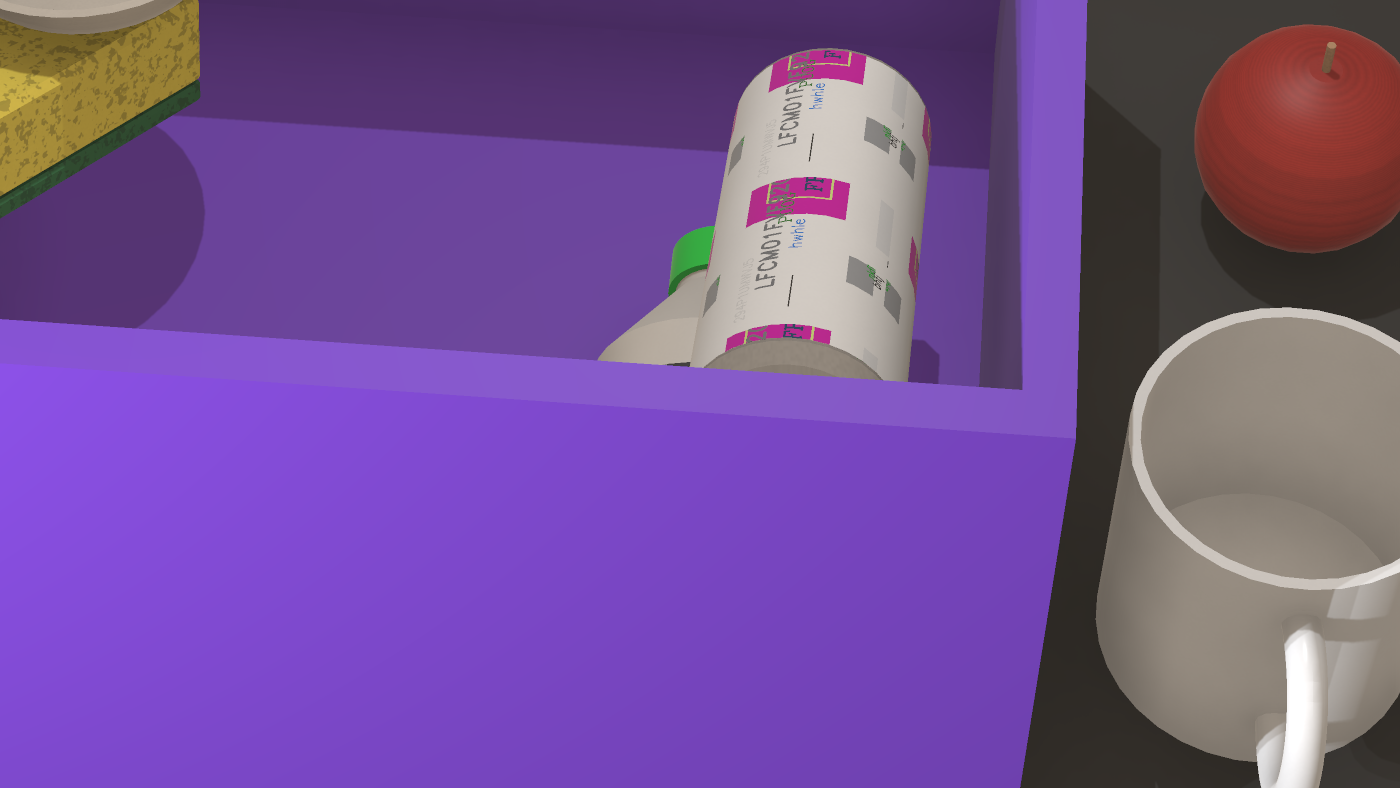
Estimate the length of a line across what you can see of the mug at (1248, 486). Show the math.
Physical size ≈ 11.7 cm
Edges: (1248, 311), (1248, 760)
Apparent size = 760 - 311 = 449 px
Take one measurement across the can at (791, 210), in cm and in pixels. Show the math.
Physical size ≈ 5.2 cm
Edges: (719, 203), (922, 223)
Apparent size = sqrt((922 - 719)^2 + (223 - 203)^2) = 204 px
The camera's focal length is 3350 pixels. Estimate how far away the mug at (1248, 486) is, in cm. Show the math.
Depth = focal length * physical size / apparent size = 3350 * 11.7 / 449 = 87.3 cm
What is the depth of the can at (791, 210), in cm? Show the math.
Depth = focal length * physical size / apparent size = 3350 * 5.2 / 204 = 85.4 cm
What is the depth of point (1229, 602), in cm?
81.5
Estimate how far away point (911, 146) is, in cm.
86.8
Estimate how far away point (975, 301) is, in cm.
95.3
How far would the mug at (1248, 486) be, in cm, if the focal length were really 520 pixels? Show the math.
Depth = focal length * physical size / apparent size = 520 * 11.7 / 449 = 13.6 cm
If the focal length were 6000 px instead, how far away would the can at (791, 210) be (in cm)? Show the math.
Depth = focal length * physical size / apparent size = 6000 * 5.2 / 204 = 152.9 cm
